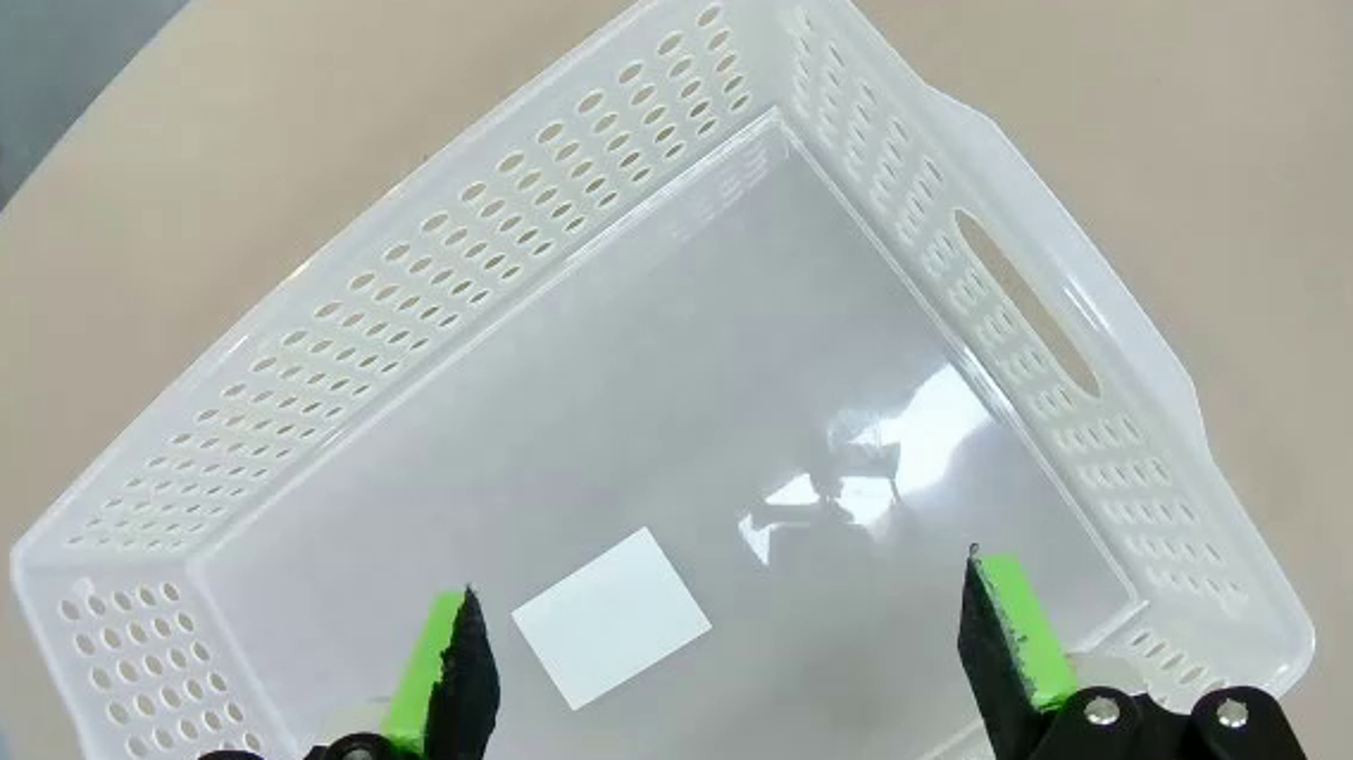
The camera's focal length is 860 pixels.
The side of the image the white square label must move toward to reach the basket at (x=1018, y=198) is the right.
In image terms, the vertical direction the basket at (x=1018, y=198) must move to reach the white square label is down.
